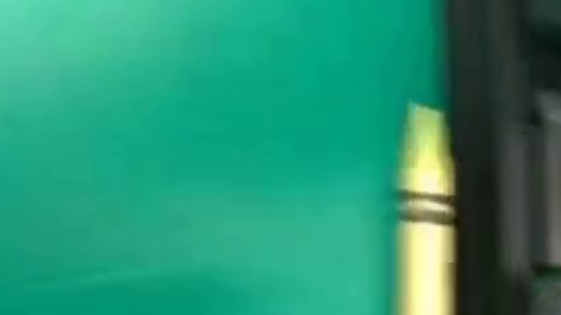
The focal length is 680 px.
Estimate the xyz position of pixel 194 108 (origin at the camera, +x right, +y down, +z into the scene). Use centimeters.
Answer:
(-1.4, -0.8, 12.9)

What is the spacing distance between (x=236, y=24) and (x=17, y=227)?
5.1cm

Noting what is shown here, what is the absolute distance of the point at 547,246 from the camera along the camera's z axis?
154mm

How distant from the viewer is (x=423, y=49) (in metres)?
0.157

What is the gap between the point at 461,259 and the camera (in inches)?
6.03

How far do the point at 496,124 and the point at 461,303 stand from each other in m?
0.042

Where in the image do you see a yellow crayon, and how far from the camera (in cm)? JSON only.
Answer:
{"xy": [423, 259], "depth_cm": 15.5}

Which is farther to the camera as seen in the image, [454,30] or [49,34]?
[454,30]

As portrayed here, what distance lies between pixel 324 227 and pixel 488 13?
0.057 meters

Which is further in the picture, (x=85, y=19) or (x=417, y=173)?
(x=417, y=173)

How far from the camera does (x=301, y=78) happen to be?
14.0cm

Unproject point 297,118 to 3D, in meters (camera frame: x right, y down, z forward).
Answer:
(0.004, -0.008, 0.139)

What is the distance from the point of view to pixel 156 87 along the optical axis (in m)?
0.125

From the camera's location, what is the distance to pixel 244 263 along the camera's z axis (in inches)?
5.22

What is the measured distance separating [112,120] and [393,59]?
0.062m

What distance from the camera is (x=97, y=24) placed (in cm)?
12.1

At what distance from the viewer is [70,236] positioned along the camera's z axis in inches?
4.62
